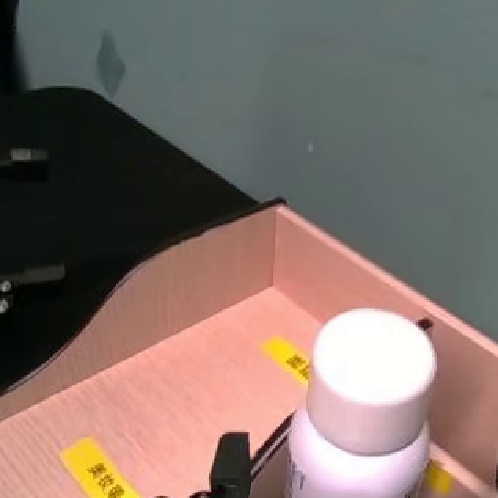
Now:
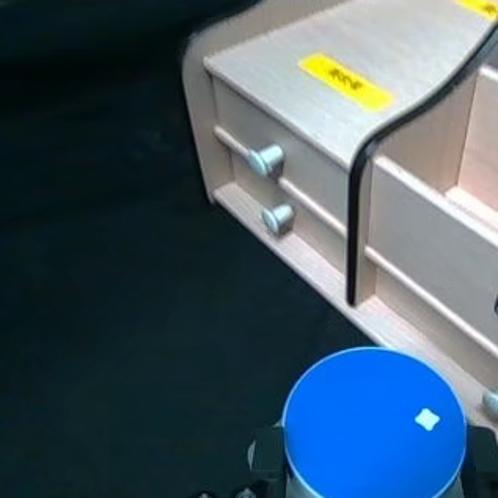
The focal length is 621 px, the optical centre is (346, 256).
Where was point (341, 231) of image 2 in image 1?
out of view
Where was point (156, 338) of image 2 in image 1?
out of view
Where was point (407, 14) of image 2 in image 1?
[206, 370]
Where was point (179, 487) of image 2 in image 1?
out of view
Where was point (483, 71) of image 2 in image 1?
out of view
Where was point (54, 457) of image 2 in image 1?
out of view
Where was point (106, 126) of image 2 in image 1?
out of view
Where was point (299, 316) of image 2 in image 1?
out of view
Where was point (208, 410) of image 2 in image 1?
out of view
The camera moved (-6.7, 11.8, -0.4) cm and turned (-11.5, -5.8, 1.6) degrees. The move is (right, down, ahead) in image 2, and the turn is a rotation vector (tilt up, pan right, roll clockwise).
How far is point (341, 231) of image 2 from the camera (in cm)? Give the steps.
Same point in image 1: out of view, so can't triangulate
Depth: about 26.3 cm
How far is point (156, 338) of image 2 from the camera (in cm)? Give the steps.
Same point in image 1: out of view, so can't triangulate
Depth: about 27.5 cm
